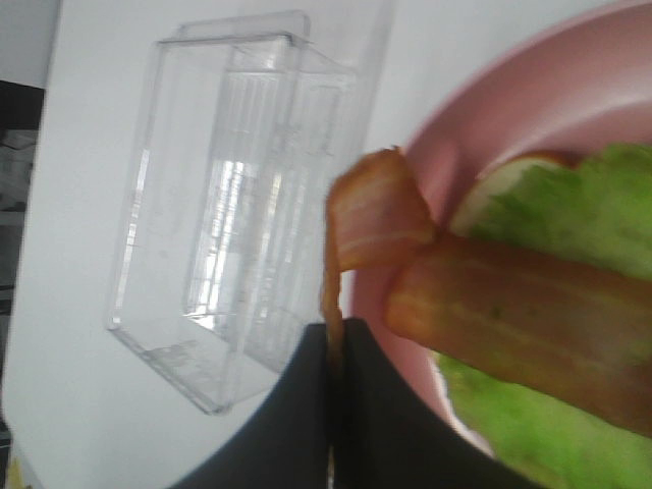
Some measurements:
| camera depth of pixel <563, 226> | 163 mm |
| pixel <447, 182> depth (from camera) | 206 mm |
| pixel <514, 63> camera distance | 176 mm |
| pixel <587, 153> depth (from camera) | 177 mm |
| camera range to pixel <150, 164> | 345 mm |
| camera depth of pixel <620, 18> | 155 mm |
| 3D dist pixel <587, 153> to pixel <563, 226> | 33 mm |
